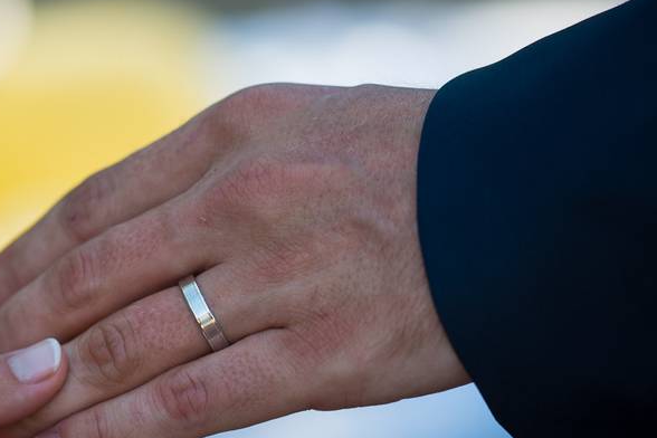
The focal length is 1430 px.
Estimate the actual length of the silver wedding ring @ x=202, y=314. 21 millimetres
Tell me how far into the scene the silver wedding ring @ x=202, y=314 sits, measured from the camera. 372 millimetres
